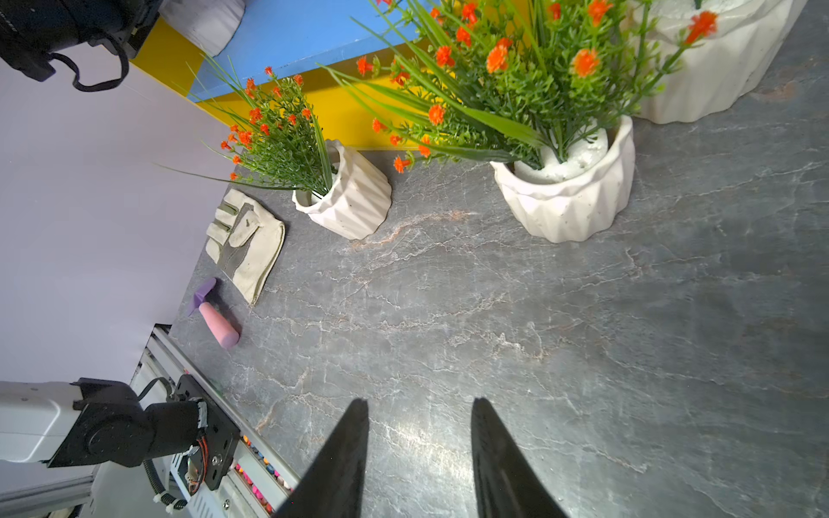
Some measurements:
1. What advance is still needed to bring the fingertips level with the white faceted orange-flowered pot at x=723, y=69? Tell me briefly.
I'd say 5.7 in.
2. Please report the left/right offset of the white faceted orange-flowered pot at x=723, y=69 from the gripper. Tell me briefly.
About 7.3 in right.
3. wrist camera: gripper needs up or down to point at the white faceted orange-flowered pot at x=723, y=69? Tell me briefly.
Needs to go up.
